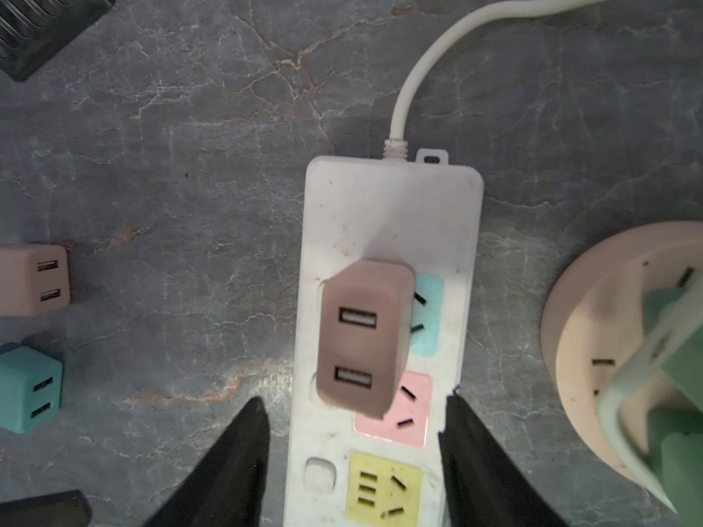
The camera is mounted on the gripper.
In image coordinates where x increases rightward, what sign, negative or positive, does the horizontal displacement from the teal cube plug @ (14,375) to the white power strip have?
Positive

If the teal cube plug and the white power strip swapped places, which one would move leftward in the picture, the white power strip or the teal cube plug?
The white power strip

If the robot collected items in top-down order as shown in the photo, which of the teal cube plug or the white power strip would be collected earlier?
The white power strip

